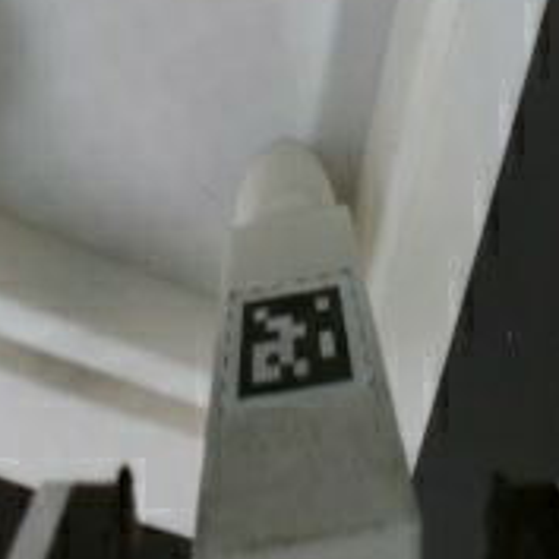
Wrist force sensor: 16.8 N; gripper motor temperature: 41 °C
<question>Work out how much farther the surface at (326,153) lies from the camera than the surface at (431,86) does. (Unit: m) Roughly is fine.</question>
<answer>0.03 m</answer>
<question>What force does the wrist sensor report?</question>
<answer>16.8 N</answer>
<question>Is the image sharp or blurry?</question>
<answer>The image is rather blurry and low in detail.</answer>
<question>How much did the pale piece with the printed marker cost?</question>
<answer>The photo can't tell.</answer>
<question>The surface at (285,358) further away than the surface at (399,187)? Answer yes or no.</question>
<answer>no</answer>
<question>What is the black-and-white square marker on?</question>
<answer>The marker is on the pale, long block-like piece with a rounded end.</answer>
